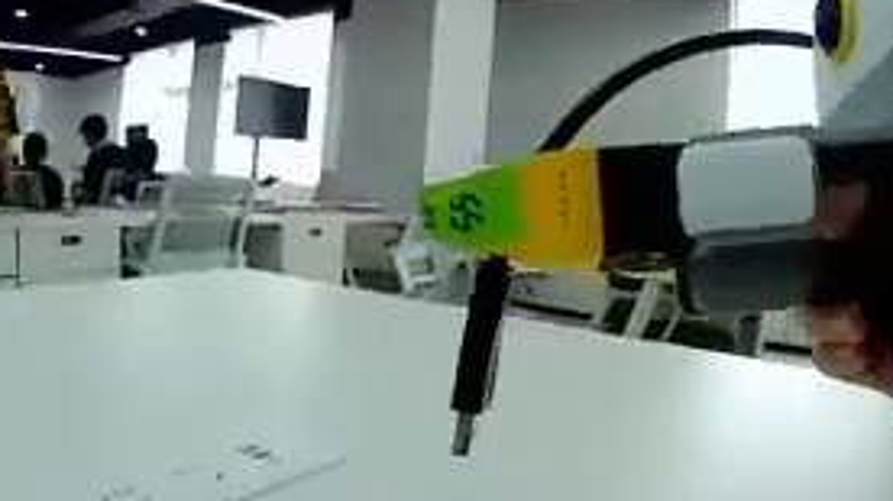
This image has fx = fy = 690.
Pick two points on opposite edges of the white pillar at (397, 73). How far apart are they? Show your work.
True size ≈ 97.2 cm
Edges: (342, 69), (487, 81)
Size in pixels = √((487 − 342)² + (81 − 69)²) = 145 px
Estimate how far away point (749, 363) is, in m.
0.635
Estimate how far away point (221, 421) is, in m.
0.387
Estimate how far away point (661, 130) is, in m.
4.653
